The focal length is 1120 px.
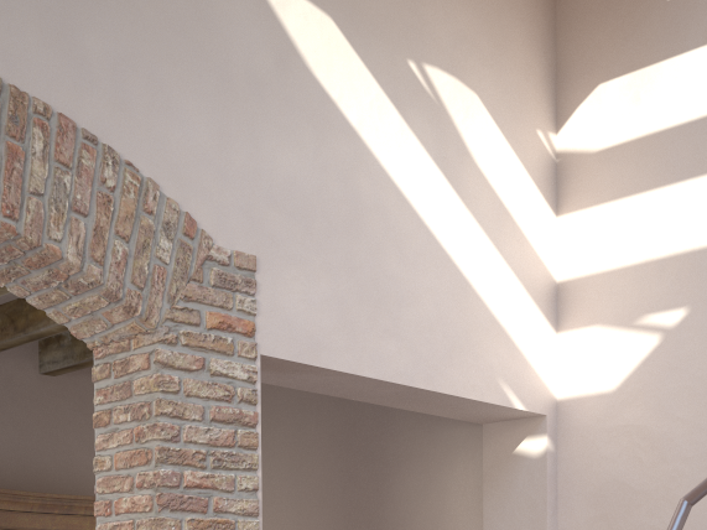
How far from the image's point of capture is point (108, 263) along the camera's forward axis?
378 cm

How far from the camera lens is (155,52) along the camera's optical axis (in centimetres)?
412

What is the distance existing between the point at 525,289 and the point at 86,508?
283 centimetres

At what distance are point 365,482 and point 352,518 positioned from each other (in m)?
0.22

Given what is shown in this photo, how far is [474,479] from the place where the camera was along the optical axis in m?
5.71

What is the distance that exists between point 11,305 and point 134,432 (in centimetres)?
243

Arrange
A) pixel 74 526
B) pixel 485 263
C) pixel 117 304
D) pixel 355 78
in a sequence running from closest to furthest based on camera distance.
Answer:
pixel 117 304 → pixel 355 78 → pixel 485 263 → pixel 74 526

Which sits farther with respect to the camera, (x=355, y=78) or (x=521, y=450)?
(x=521, y=450)

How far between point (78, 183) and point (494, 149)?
7.39 feet

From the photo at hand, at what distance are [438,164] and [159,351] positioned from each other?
1772mm

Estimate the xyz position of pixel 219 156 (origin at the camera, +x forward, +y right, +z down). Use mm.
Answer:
(4227, -458, -347)

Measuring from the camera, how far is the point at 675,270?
519 cm

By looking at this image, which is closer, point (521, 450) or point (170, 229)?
point (170, 229)

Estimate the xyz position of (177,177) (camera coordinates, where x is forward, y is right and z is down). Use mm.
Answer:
(4071, -583, -268)

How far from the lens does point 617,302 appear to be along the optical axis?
5362 mm

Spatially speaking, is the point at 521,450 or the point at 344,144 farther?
the point at 521,450

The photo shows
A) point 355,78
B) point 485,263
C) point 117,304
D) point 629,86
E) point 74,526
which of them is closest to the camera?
point 117,304

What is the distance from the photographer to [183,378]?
3.88 meters

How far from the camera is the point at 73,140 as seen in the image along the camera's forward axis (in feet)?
12.4

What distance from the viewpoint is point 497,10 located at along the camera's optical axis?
5.63 meters

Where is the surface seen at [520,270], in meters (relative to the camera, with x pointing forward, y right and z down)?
(5.43, 0.77, 0.02)

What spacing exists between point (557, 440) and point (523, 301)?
67 cm

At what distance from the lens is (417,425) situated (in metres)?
6.06
